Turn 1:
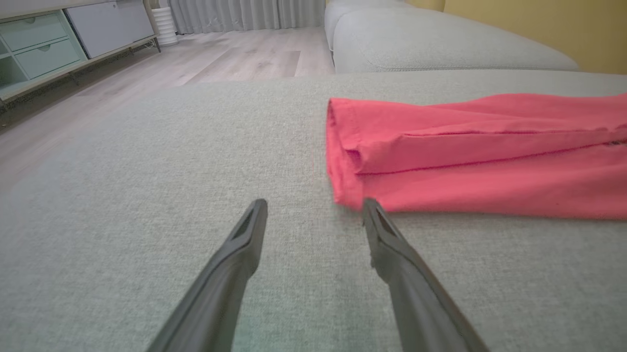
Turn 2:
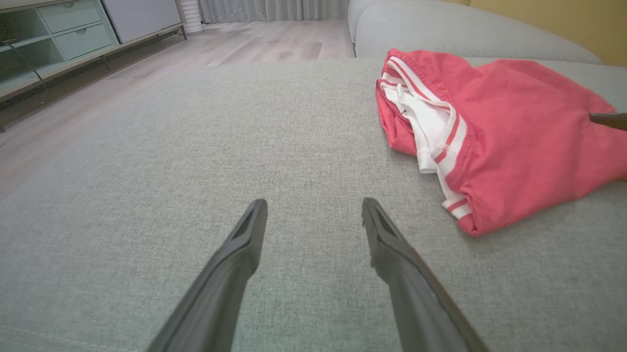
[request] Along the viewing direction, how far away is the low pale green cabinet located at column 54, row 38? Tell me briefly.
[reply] Roughly 1.264m from the viewpoint.
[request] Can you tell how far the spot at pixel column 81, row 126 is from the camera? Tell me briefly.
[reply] About 1.075m from the camera.
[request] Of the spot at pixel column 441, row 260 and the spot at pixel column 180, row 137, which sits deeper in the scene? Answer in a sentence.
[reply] The spot at pixel column 180, row 137 is more distant.
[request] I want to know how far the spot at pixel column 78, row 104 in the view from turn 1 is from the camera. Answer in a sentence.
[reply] It's 1.373m away.
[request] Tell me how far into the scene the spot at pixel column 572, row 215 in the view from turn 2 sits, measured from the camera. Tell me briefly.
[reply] About 0.150m.
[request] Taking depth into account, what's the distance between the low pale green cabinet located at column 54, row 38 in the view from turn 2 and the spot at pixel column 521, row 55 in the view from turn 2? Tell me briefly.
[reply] Around 2.167m, point to point.
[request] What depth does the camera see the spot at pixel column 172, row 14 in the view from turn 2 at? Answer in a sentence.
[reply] It's roughly 2.214m from the lens.
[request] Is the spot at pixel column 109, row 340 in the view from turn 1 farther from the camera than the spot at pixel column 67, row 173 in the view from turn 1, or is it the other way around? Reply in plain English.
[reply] Looks like the spot at pixel column 67, row 173 in the view from turn 1.
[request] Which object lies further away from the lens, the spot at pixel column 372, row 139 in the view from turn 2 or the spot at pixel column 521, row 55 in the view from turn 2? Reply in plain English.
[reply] Probably the spot at pixel column 521, row 55 in the view from turn 2.
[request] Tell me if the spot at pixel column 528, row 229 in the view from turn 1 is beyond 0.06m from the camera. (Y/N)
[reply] Y
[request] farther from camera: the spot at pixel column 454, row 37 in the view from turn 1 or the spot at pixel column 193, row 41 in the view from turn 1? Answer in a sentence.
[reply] It would be the spot at pixel column 193, row 41 in the view from turn 1.
